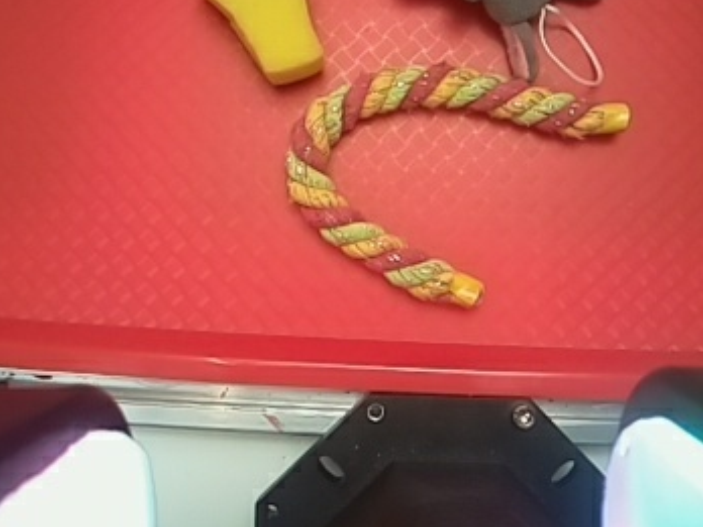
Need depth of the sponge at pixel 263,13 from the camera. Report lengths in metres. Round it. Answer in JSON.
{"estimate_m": 0.28}
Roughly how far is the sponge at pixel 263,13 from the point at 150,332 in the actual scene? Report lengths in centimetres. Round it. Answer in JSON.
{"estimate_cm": 15}
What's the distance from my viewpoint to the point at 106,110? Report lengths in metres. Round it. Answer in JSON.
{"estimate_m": 0.29}
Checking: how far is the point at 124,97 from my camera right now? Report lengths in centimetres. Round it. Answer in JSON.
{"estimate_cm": 29}
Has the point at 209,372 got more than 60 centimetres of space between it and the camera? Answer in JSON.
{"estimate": false}
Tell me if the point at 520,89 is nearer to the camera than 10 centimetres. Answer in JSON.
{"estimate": false}
